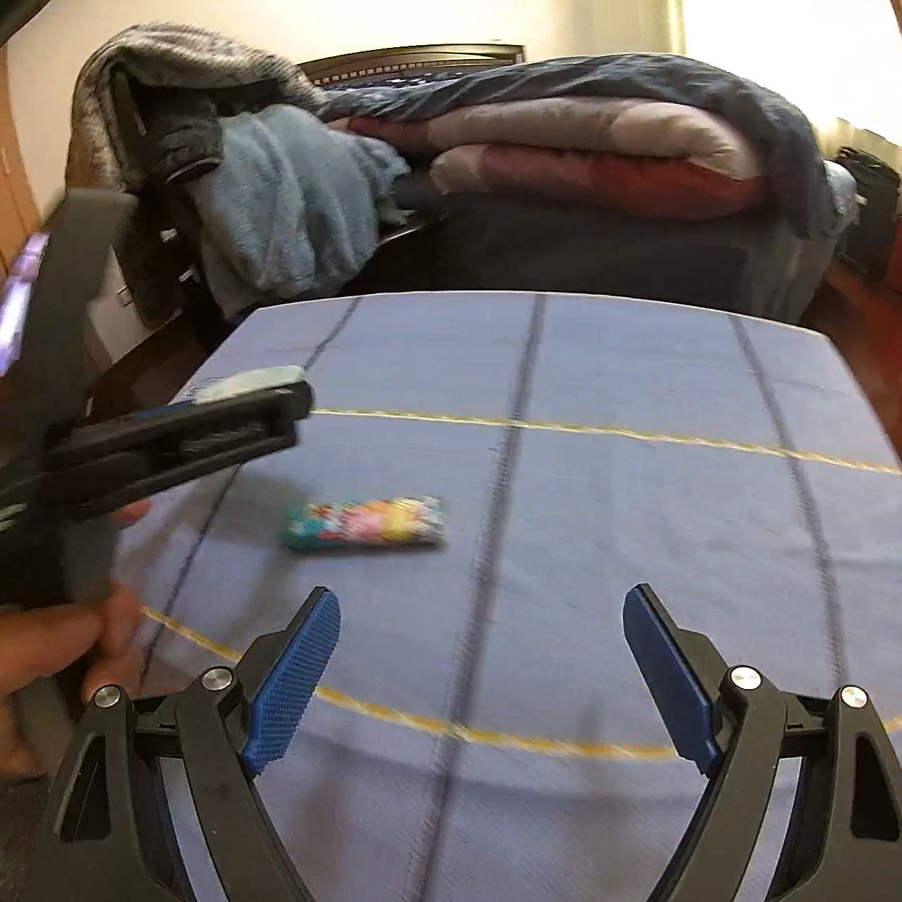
### The colourful candy wrapper less wide than 5 cm?
yes

